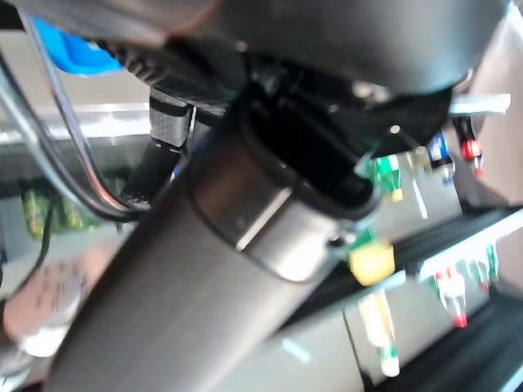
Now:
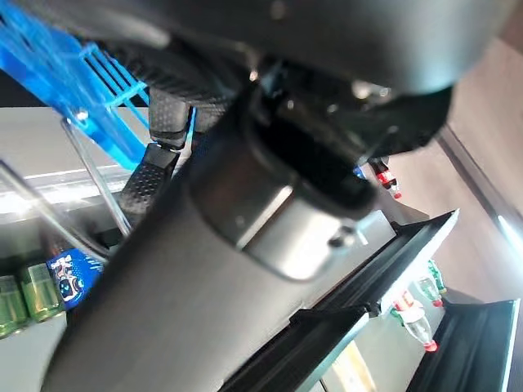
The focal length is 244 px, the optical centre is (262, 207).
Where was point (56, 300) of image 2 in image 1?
hidden
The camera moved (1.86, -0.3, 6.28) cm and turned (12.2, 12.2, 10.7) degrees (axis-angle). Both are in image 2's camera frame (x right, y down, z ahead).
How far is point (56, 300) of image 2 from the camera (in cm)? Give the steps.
In image 1: hidden, so can't triangulate
Estimated depth ≈ 44.0 cm
